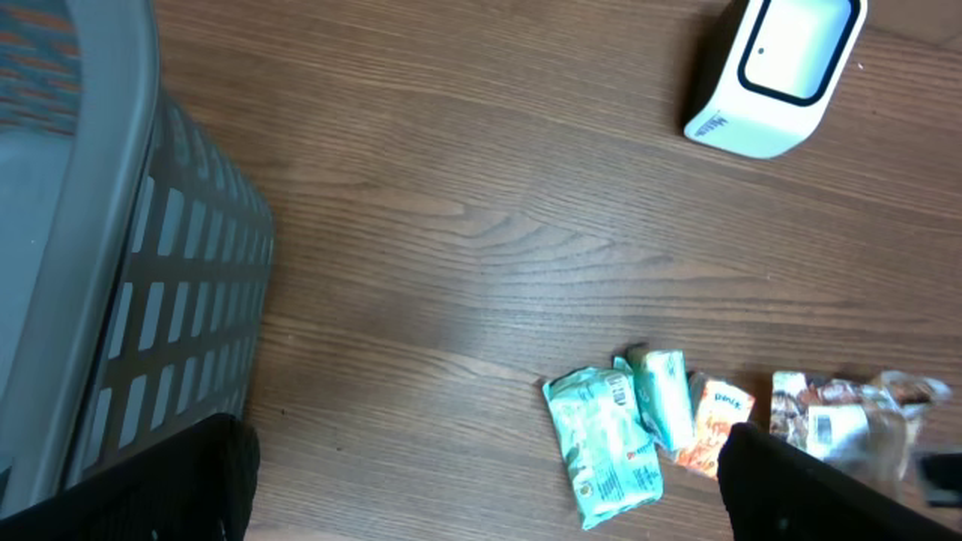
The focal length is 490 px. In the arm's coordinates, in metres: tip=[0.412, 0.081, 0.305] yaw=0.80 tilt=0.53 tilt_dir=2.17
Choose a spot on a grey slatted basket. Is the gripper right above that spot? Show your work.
Grey slatted basket: pixel (155, 331)
Where the gripper would land: (438, 334)
Offset right in the image ~ -0.112 m
Offset up in the image ~ 0.015 m
Image right, in the arm's axes = (cos(yaw), sin(yaw)) = (cos(0.80), sin(0.80)) = (0.697, 0.717)
Image up, in the arm's axes = (-sin(yaw), cos(yaw)) = (-0.717, 0.697)
Move = offset right * image right + offset up * image up = -0.112 * (0.697, 0.717) + 0.015 * (-0.717, 0.697) = (-0.089, -0.070) m
New position = tip + move = (0.412, 0.081) + (-0.089, -0.070) = (0.323, 0.011) m
Distance to move = sqrt((-0.089)**2 + (-0.070)**2) = 0.113 m
Lined up (within 0.02 m)? 0.113 >= 0.02, so no
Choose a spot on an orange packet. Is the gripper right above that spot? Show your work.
Orange packet: pixel (723, 403)
Where the gripper would land: (438, 334)
Offset right in the image ~ 0.231 m
Offset up in the image ~ -0.054 m
Image right, in the arm's axes = (cos(yaw), sin(yaw)) = (cos(0.80), sin(0.80)) = (0.697, 0.717)
Image up, in the arm's axes = (-sin(yaw), cos(yaw)) = (-0.717, 0.697)
Move = offset right * image right + offset up * image up = 0.231 * (0.697, 0.717) + (-0.054) * (-0.717, 0.697) = (0.200, 0.128) m
New position = tip + move = (0.412, 0.081) + (0.200, 0.128) = (0.612, 0.209) m
Distance to move = sqrt(0.200**2 + 0.128**2) = 0.237 m
Lined up (within 0.02 m)? 0.237 >= 0.02, so no
